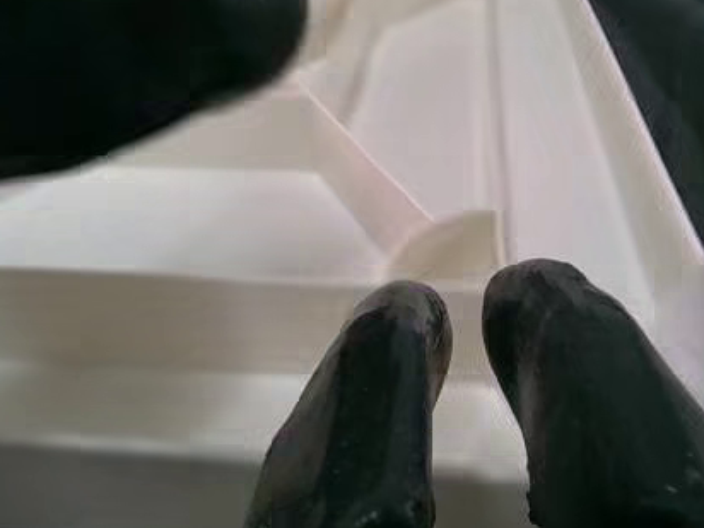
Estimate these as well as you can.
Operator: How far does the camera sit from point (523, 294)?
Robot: It's roughly 8.9 centimetres from the lens.
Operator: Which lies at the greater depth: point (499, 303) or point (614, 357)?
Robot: Point (499, 303) is further.
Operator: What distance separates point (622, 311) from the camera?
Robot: Maybe 8.0 centimetres.
